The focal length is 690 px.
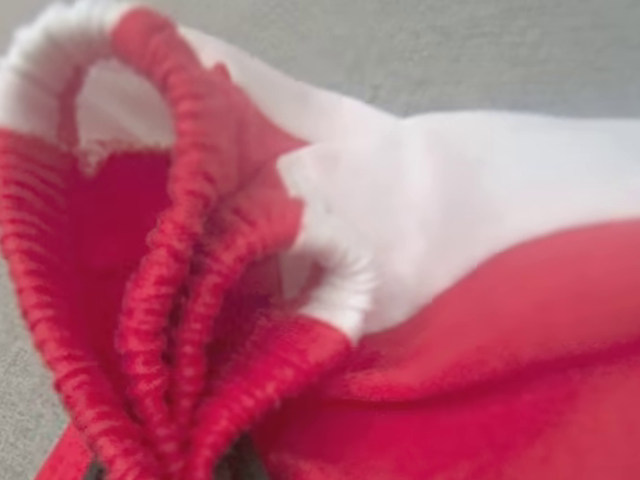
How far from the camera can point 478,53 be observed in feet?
0.630

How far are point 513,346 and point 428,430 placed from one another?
1.8 cm

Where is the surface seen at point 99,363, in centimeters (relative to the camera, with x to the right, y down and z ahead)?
(-2.8, 1.5, 8.5)

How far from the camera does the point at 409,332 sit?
0.116 m

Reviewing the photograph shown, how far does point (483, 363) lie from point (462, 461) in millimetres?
15

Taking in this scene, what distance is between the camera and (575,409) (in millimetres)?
107

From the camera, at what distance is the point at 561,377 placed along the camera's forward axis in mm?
110

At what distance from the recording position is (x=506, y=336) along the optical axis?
0.111 metres

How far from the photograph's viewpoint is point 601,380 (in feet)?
0.357

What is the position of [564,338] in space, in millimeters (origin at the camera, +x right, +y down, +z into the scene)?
(35, 15, 110)

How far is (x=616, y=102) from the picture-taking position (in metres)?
0.165

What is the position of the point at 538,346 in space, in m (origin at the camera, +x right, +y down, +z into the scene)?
(0.032, 0.016, 0.110)

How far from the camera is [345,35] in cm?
22.4

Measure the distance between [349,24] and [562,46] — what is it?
0.221 feet

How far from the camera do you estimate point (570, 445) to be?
0.104 metres
